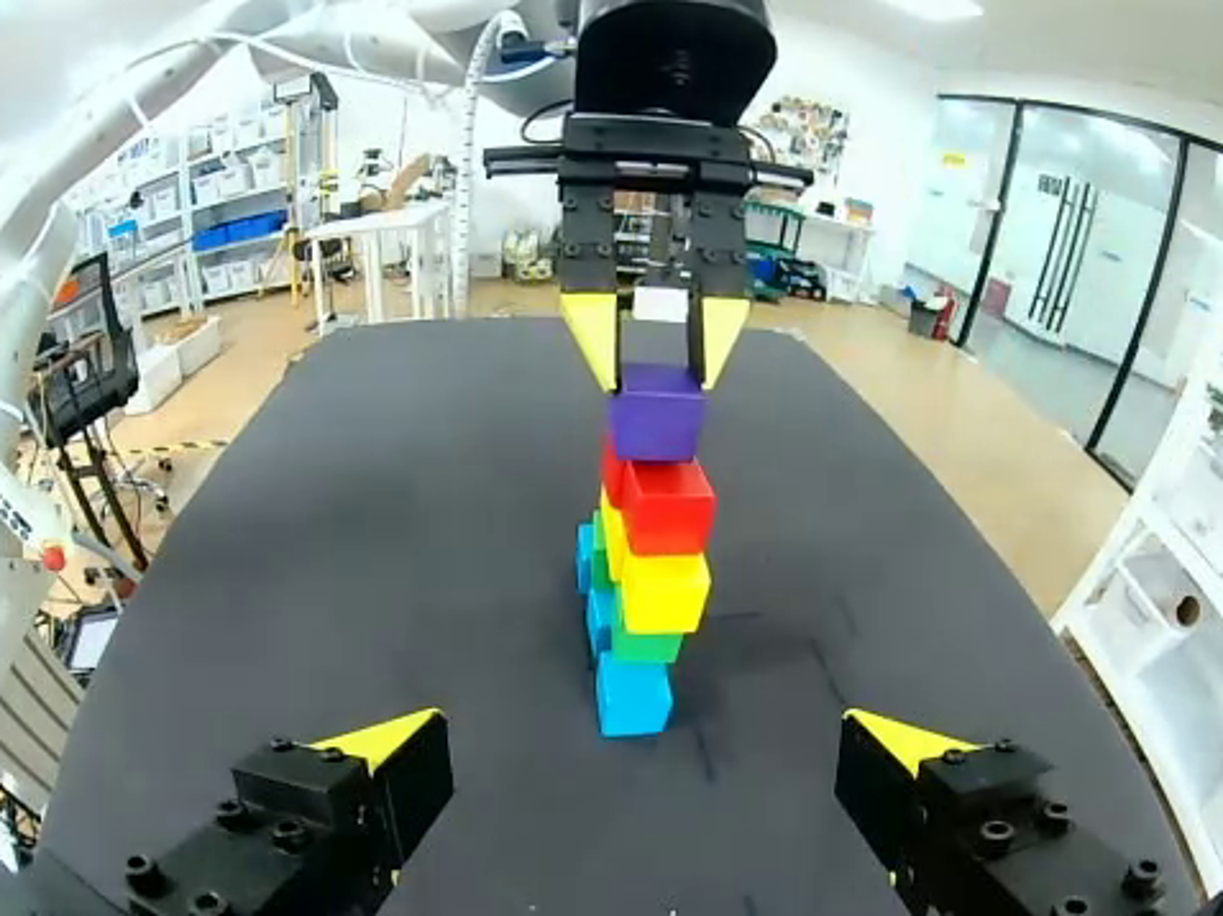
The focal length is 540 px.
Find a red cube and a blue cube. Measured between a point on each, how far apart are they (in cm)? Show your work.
Red cube: at (666, 502), depth ≈ 20.0 cm
Blue cube: at (633, 689), depth ≈ 23.6 cm
Gap across the image ≈ 8.3 cm
Depth gap = 23.6 - 20.0 = 3.6 cm
Distance = sqrt(gap across the image^2 + depth gap^2) = sqrt(8.3^2 + 3.6^2) = 9.0 cm
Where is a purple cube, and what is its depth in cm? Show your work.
Location: (656, 413)
Opposite edges: (657, 364), (657, 459)
Apparent span = 459 - 364 = 95 px
True span ≈ 3.7 cm
Depth = focal length * true span / apparent span = 540 * 3.7 / 95 = 21.0 cm
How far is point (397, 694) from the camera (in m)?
0.243
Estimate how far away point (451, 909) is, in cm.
16.7
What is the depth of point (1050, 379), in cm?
314.8
